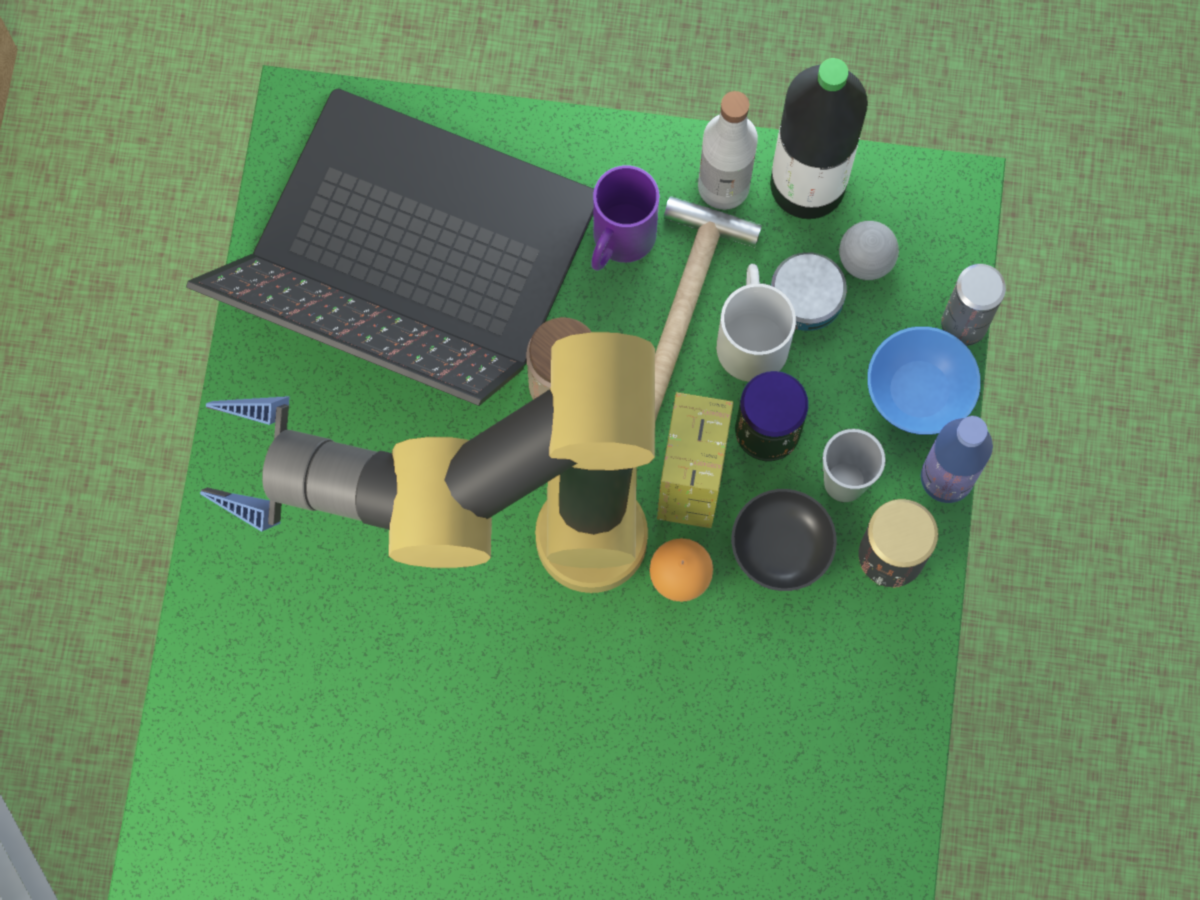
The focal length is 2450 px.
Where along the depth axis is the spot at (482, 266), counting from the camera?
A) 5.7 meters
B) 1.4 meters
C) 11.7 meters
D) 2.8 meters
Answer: D
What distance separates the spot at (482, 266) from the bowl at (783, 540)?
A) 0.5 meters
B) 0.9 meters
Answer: A
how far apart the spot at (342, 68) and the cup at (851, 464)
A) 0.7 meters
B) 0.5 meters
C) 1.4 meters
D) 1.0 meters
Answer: C
